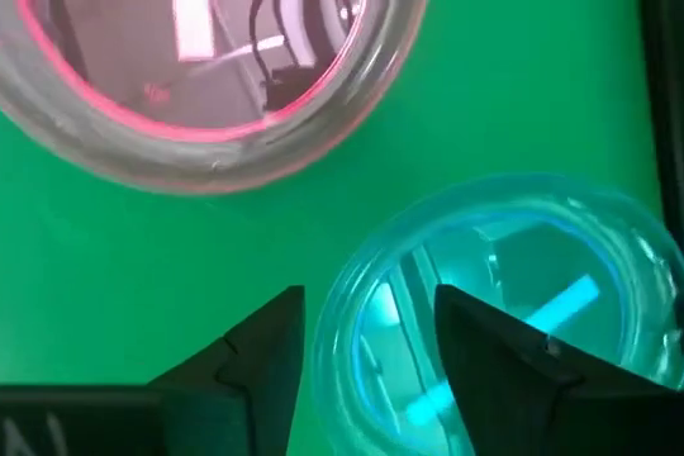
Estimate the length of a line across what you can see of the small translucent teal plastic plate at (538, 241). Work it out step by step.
Real size ≈ 16.6 cm
Opposite edges: (314, 368), (678, 251)
Apparent size = √((678 − 314)² + (368 − 251)²) = 382 px
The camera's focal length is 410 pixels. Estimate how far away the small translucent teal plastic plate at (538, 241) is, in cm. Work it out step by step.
Depth = focal length × real size ÷ apparent size = 410 × 16.6 ÷ 382 = 17.8 cm
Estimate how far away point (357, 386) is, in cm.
19.0
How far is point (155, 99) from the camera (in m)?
0.147
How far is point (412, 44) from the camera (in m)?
0.143
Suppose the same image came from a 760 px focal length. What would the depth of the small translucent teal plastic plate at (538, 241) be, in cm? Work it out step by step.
Depth = focal length × real size ÷ apparent size = 760 × 16.6 ÷ 382 = 33.0 cm
